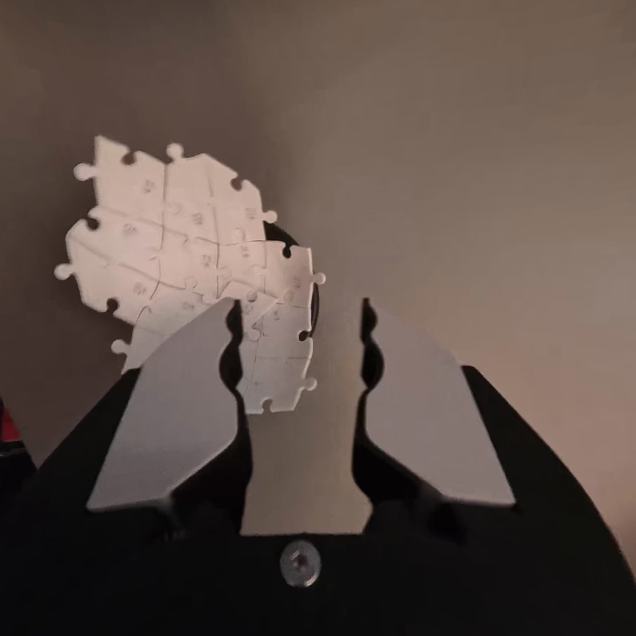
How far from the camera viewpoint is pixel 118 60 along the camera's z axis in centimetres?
17.6

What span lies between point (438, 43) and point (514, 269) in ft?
0.433

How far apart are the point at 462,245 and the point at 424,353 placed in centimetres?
11.9

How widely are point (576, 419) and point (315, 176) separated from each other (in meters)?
0.198

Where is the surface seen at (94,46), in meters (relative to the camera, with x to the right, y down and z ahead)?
(-0.115, -0.138, 0.175)

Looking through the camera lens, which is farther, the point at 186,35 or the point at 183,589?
the point at 186,35

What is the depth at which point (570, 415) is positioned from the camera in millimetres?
199

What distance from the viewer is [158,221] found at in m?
0.150

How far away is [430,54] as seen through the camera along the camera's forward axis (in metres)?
0.196

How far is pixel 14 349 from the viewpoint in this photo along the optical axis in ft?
0.545

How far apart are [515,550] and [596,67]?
0.268 meters

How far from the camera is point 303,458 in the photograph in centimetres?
18.2

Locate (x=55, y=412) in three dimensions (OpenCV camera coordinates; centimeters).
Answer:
(-13.1, 4.8, 16.7)

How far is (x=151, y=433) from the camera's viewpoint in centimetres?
7.3

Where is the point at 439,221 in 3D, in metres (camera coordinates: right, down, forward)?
(0.066, -0.052, 0.194)

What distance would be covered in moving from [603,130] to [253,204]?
0.206 metres

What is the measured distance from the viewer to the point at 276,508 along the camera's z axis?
0.589 ft

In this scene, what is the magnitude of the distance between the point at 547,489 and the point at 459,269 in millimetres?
146

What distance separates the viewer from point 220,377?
8.9cm

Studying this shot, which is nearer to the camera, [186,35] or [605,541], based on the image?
[605,541]
